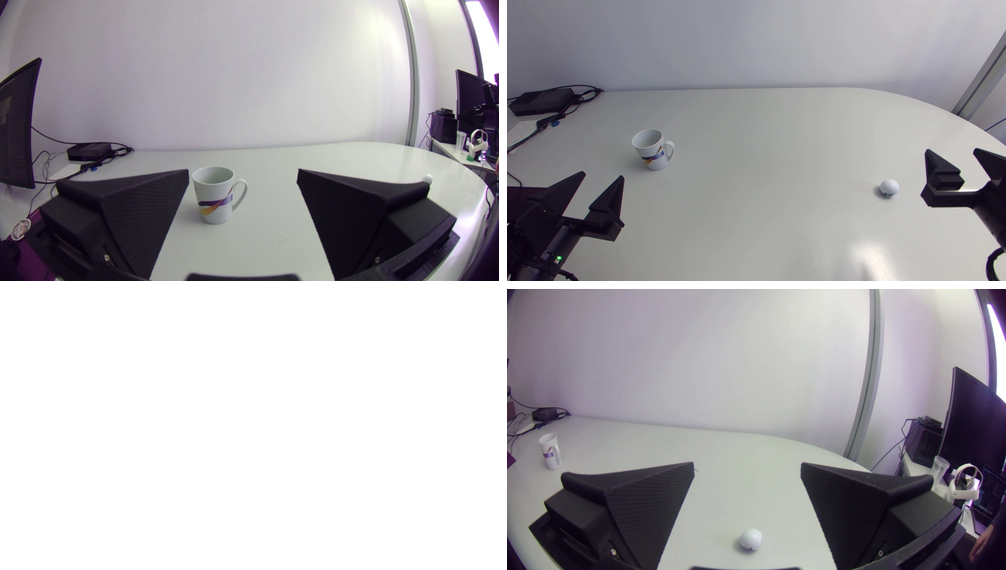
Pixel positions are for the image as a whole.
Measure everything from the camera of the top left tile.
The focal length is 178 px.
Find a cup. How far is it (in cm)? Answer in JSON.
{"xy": [215, 195], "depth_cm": 29.5}
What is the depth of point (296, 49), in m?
0.756
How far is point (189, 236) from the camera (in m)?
0.275
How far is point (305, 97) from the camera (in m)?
0.806
